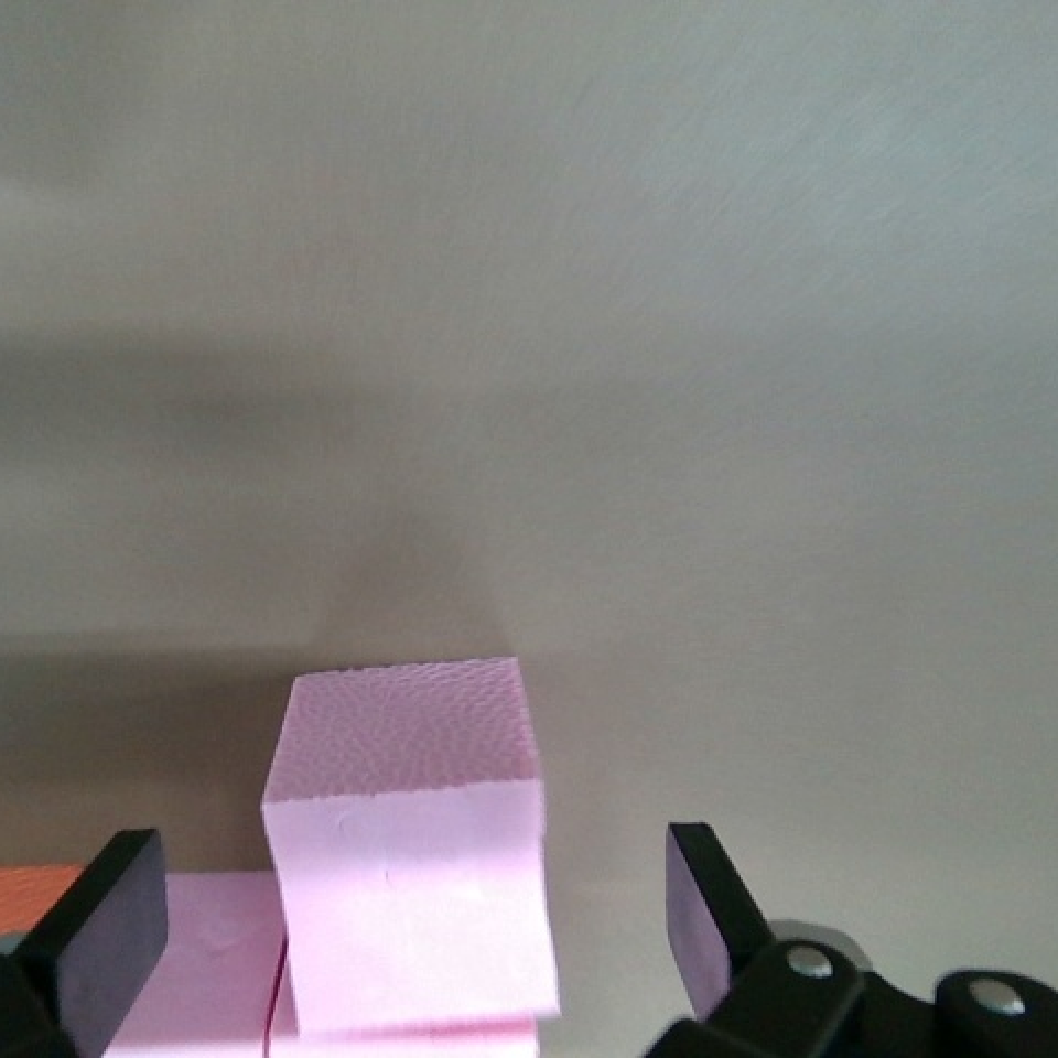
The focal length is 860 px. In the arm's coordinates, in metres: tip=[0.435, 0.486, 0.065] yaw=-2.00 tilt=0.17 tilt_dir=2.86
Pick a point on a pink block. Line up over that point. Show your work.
Pink block: at (406, 803)
Going straight down, the gripper lands at: (417, 819)
Offset right in the picture ~ -0.002 m
Offset up in the picture ~ 0.004 m
Picture right, in the arm's axes = (cos(yaw), sin(yaw)) = (cos(-2.00), sin(-2.00)) = (-0.416, -0.909)
Picture up, in the arm's axes = (-sin(yaw), cos(yaw)) = (0.909, -0.416)
Move = offset right * picture right + offset up * picture up = -0.002 * (-0.416, -0.909) + 0.004 * (0.909, -0.416) = (0.004, 0.000) m
Target = tip + move = (0.435, 0.486) + (0.004, 0.000) = (0.439, 0.486) m
Distance to move = sqrt(0.004**2 + 0.000**2) = 0.004 m
Lined up already (within 0.02 m)? 0.004 < 0.02, so yes
